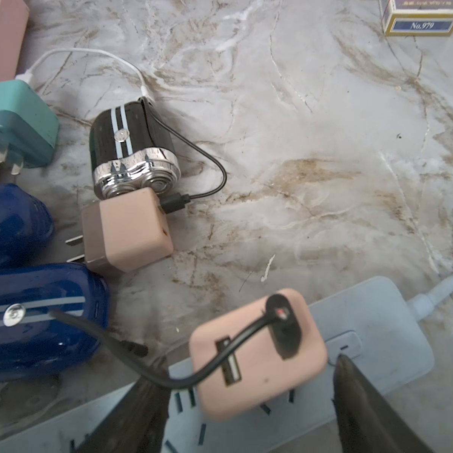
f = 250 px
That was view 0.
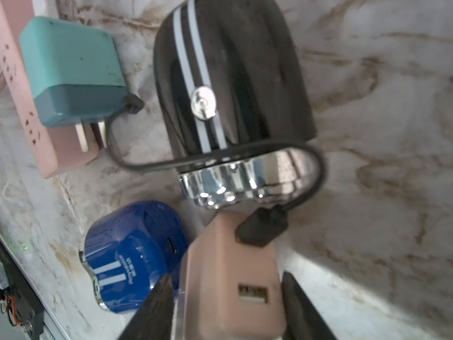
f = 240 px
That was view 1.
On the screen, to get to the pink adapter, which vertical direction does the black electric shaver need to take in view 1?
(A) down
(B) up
A

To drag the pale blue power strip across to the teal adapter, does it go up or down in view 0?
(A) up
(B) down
A

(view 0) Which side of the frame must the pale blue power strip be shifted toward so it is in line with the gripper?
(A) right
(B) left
B

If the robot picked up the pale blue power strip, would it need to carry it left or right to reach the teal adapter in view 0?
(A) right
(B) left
B

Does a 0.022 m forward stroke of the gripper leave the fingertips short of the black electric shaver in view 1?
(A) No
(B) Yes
A

